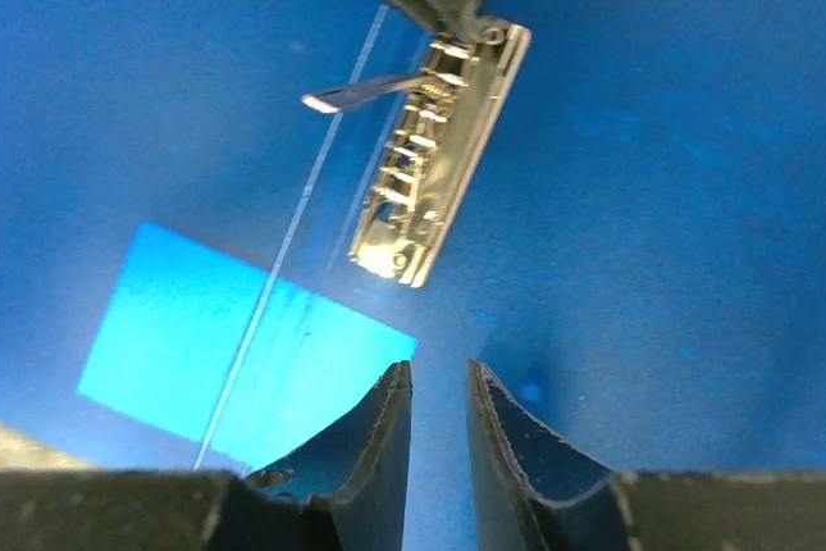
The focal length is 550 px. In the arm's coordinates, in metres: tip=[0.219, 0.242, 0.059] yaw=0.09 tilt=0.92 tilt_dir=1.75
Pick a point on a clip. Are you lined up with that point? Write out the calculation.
Clip: pixel (434, 167)
Where the gripper would land if it went straight down: (456, 360)
Gap right in the picture ≈ -0.007 m
Gap up in the picture ≈ 0.069 m
Picture right, in the arm's axes = (cos(yaw), sin(yaw)) = (cos(0.09), sin(0.09)) = (0.996, 0.090)
Picture up, in the arm's axes = (-sin(yaw), cos(yaw)) = (-0.090, 0.996)
Move = gap right * picture right + gap up * picture up = -0.007 * (0.996, 0.090) + 0.069 * (-0.090, 0.996) = (-0.013, 0.068) m
Goal = tip + move = (0.219, 0.242) + (-0.013, 0.068) = (0.206, 0.310) m
Distance to move = sqrt((-0.013)^2 + 0.068^2) = 0.069 m
Lined up (within 0.02 m)? 0.069 >= 0.02, so no
